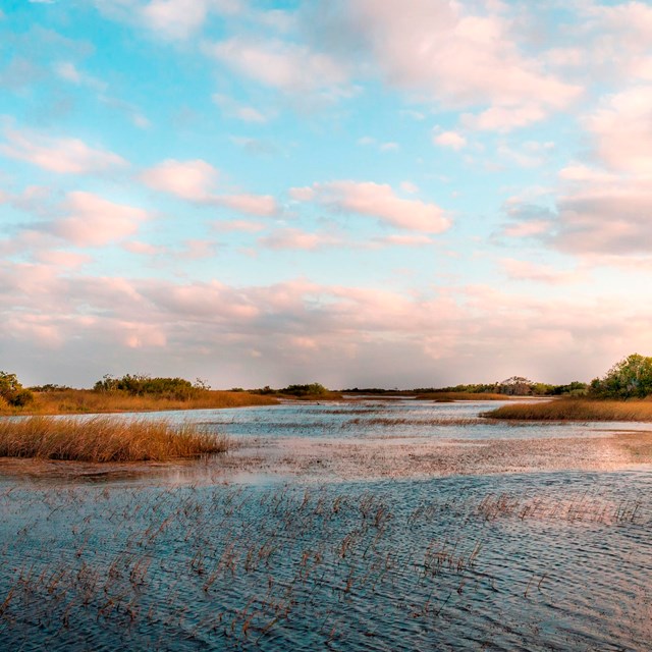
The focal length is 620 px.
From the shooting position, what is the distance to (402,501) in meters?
16.8

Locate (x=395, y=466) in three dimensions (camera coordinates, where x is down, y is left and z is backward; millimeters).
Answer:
(5366, -2673, -23906)

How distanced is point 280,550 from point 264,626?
146 inches

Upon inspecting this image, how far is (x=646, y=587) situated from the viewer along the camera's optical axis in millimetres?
9852

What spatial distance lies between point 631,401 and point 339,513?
5284 cm

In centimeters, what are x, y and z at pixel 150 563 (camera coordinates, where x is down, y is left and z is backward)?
(417, 308, -1095)

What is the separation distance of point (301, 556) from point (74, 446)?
16.9 meters

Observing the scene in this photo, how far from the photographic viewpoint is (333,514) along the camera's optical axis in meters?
15.1

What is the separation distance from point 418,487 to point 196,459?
35.1 feet

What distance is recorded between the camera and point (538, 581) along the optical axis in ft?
33.3

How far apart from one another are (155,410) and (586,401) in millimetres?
42736

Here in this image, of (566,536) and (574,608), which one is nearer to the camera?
(574,608)

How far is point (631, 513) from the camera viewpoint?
15125mm

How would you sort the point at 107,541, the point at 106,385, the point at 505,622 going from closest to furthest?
1. the point at 505,622
2. the point at 107,541
3. the point at 106,385

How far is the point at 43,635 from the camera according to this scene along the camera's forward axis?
7.94 m

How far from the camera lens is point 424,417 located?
189ft

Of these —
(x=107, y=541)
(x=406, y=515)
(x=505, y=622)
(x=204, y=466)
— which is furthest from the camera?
(x=204, y=466)

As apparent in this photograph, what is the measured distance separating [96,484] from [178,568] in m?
9.80

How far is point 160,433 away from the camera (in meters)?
27.5

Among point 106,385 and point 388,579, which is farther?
point 106,385

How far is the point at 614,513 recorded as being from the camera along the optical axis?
598 inches

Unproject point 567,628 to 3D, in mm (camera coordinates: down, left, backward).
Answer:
(3997, -3201, -8258)

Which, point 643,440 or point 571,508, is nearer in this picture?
point 571,508
